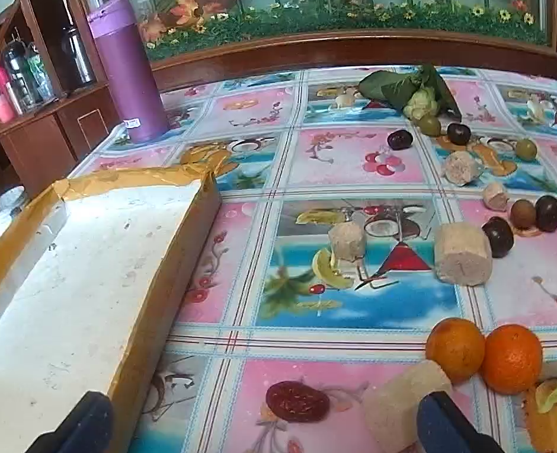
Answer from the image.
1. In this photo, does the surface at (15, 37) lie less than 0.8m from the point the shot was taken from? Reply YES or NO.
NO
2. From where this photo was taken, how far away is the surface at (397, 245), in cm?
I'd estimate 24.4cm.
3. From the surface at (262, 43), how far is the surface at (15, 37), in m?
I'd say 1.317m.
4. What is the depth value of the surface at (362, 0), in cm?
The depth is 110.0cm.
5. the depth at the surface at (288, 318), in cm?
About 21.0cm from the camera.
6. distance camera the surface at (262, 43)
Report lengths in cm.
About 117.7cm.
